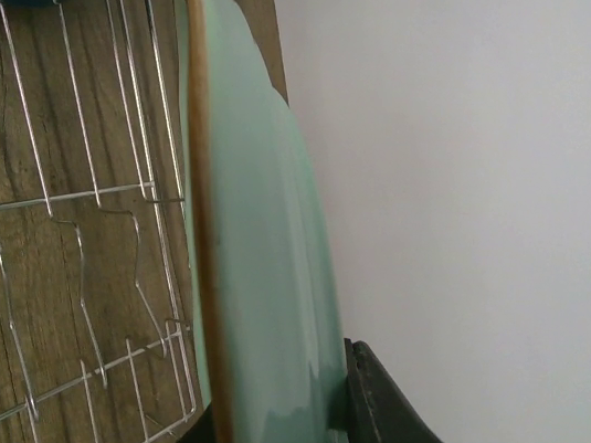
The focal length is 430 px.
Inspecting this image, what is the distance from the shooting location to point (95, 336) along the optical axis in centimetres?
29.3

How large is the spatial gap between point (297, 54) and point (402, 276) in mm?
244

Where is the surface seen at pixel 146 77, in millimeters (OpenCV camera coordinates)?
(-113, -109, 324)

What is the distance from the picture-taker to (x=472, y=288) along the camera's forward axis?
368 mm

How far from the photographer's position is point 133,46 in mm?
316

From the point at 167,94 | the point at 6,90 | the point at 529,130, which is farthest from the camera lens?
the point at 167,94

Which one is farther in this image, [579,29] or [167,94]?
[167,94]

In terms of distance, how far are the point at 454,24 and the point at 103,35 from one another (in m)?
0.263

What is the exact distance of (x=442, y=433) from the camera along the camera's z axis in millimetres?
416

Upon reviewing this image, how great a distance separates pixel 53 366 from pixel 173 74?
0.227 meters

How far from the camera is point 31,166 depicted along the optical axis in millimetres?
264

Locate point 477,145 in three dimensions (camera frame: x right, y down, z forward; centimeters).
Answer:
(14.6, -6.1, 34.0)

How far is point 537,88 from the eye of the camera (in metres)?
0.305

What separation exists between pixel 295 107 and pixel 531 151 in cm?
22.9

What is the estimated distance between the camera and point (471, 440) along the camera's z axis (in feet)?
1.305

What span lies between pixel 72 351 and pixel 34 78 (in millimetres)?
174

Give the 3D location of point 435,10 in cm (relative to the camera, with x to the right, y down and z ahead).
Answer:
(11.3, -17.0, 33.9)

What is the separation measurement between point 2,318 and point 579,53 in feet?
1.323

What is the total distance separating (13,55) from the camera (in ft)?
0.840

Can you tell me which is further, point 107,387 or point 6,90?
point 107,387

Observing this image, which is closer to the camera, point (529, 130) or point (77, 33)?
point (77, 33)

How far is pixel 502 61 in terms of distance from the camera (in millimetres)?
316

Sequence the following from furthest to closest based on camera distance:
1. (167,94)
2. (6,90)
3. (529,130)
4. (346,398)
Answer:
(167,94) → (529,130) → (6,90) → (346,398)
